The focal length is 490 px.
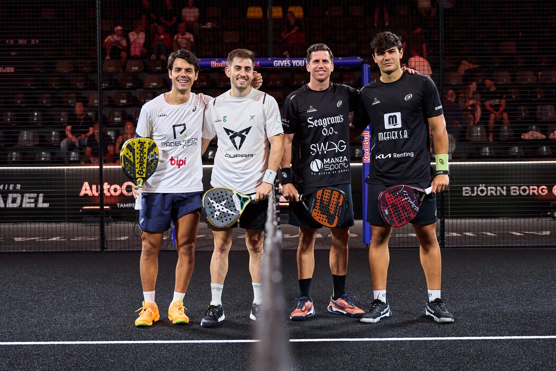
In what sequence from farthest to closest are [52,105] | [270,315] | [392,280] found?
1. [52,105]
2. [392,280]
3. [270,315]

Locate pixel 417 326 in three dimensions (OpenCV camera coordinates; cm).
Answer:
(83, 84, 291)

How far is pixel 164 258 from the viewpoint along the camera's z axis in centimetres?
534

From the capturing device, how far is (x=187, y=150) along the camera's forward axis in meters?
3.17

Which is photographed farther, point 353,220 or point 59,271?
point 59,271

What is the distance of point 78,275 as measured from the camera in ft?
14.6

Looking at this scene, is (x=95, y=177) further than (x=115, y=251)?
Yes

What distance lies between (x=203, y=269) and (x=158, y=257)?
0.99 meters

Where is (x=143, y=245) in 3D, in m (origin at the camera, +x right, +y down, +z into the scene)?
(-0.88, 0.39, 3.18)

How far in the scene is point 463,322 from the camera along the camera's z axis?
2.96m

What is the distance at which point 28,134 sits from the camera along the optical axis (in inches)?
351

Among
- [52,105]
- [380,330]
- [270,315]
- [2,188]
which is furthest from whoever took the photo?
[52,105]

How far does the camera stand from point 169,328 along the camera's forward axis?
2934mm

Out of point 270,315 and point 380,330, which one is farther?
point 380,330

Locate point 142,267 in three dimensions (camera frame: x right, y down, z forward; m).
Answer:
(-0.87, 0.53, 3.13)

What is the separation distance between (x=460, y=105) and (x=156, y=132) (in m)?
6.77

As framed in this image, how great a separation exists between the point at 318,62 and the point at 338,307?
5.27ft

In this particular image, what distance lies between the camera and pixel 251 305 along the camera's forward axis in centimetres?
344

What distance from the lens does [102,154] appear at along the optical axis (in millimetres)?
5734

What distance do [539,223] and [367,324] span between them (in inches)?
224

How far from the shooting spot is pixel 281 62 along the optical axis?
5.35 metres

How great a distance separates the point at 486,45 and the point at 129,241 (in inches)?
293

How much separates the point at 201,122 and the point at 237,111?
275 millimetres
